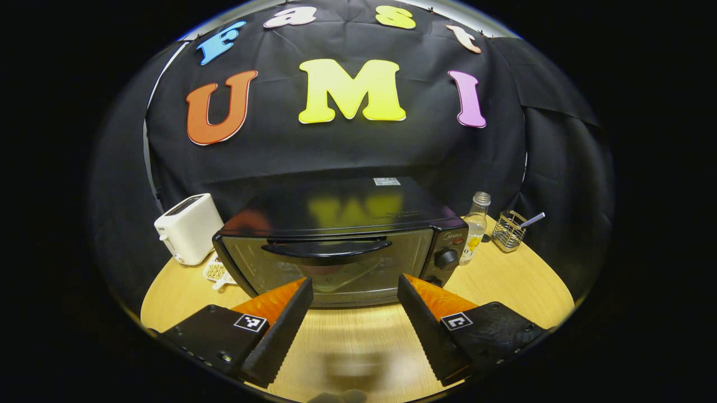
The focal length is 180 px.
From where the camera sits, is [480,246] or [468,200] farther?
[468,200]

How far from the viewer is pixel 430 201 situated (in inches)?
9.38

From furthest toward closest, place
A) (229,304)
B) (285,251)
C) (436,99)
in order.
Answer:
1. (436,99)
2. (229,304)
3. (285,251)

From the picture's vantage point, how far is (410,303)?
0.107m

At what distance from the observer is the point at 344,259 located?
158mm

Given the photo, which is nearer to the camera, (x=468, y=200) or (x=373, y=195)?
(x=373, y=195)

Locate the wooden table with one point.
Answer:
(503,280)

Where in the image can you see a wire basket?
[508, 230]

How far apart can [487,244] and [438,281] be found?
10.96 inches

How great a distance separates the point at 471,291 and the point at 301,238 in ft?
1.083

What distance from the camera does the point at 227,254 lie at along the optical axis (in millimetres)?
176

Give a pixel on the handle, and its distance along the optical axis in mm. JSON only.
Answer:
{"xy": [327, 249], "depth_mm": 161}

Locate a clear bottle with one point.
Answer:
[475, 227]

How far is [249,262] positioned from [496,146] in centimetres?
89.9

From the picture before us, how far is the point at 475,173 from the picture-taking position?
0.593 metres

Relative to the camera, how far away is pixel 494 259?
0.321 metres

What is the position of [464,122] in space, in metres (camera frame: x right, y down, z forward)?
(0.394, -0.342, 0.505)

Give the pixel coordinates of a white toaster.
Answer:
[187,228]

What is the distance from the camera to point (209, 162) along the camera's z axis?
427 mm

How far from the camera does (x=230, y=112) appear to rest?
0.390 metres

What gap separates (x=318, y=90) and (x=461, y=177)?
1.985ft

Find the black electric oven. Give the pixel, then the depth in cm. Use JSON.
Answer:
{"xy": [336, 209], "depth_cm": 22.4}

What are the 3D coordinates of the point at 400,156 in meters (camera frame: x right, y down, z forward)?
(0.138, -0.174, 0.537)
